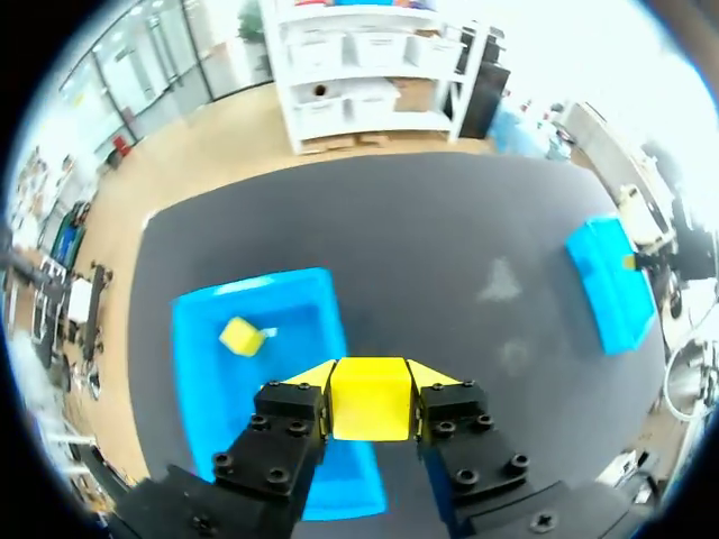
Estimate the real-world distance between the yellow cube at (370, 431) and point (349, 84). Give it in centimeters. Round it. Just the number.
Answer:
161
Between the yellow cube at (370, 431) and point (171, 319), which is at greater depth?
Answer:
point (171, 319)
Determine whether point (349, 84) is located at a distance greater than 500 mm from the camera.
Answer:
yes
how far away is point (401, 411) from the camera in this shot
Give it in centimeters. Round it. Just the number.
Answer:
9
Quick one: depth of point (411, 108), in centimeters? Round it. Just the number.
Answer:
131
